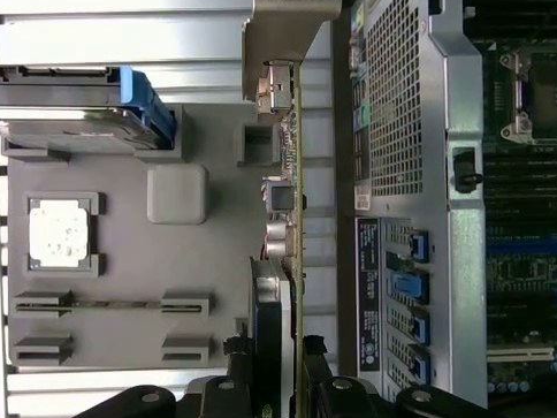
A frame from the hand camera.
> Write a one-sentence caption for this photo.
A gripper holds a circuit board edge-on between a grey parts tray and an open computer chassis.
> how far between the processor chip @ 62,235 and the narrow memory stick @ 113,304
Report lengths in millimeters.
66 millimetres
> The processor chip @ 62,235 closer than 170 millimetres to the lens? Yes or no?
no
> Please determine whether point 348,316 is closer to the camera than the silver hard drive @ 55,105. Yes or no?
no
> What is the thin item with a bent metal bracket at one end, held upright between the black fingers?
An expansion card
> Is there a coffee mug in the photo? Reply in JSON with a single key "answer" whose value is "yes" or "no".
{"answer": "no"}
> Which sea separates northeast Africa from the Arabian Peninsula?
The Red Sea separates northeast Africa from the Arabian Peninsula.
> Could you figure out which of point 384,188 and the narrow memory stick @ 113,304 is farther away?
the narrow memory stick @ 113,304
